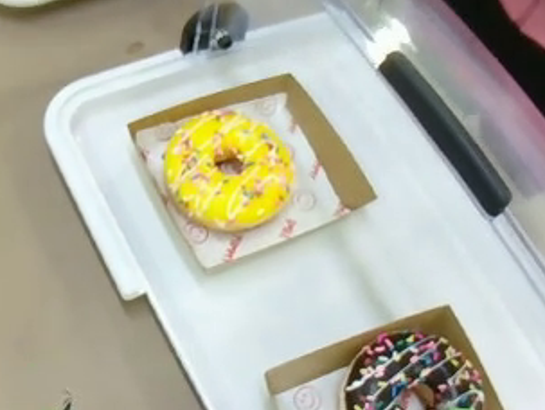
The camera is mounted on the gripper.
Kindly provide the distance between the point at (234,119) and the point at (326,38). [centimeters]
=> 15 centimetres
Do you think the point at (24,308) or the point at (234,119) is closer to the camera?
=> the point at (24,308)
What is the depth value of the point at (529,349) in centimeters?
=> 46 centimetres
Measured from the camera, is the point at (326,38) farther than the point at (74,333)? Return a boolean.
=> true
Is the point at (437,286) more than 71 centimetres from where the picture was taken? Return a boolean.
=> false
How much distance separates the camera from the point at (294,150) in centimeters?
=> 50 centimetres
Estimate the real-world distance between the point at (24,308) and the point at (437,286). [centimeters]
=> 30 centimetres
